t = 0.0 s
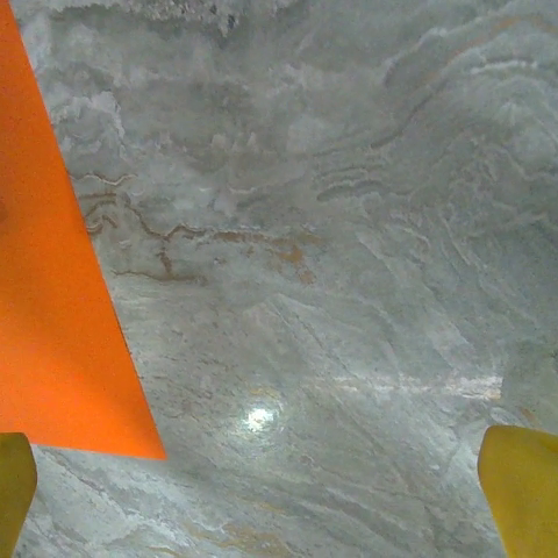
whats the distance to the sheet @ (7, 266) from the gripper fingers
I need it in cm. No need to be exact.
19 centimetres.
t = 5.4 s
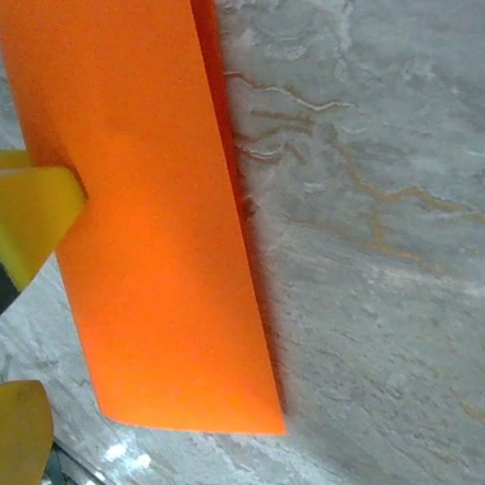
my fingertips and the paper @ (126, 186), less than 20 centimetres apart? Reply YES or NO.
YES.
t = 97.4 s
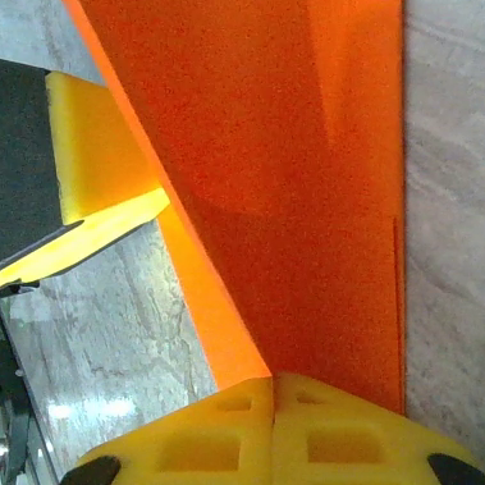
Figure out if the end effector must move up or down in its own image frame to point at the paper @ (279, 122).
Up.
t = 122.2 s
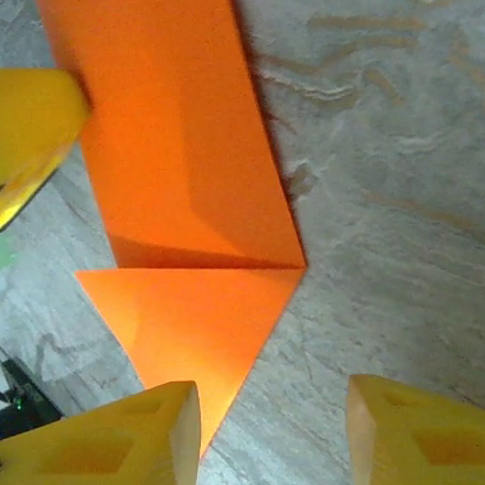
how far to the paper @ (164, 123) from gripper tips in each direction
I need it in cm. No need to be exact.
3 centimetres left; 4 centimetres up; 6 centimetres forward.
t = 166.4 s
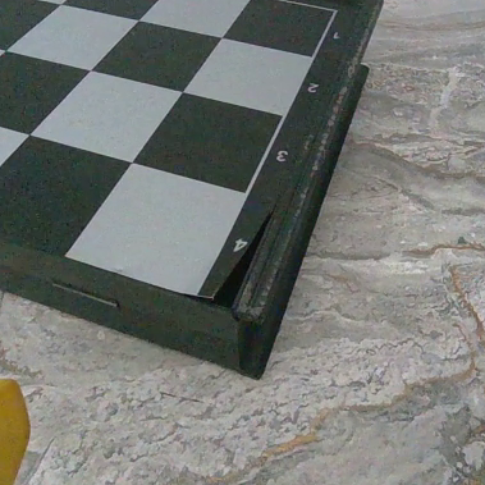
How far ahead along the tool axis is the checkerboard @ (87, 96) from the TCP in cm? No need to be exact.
12 centimetres.
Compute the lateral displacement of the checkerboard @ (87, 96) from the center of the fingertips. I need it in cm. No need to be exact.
7 centimetres left.
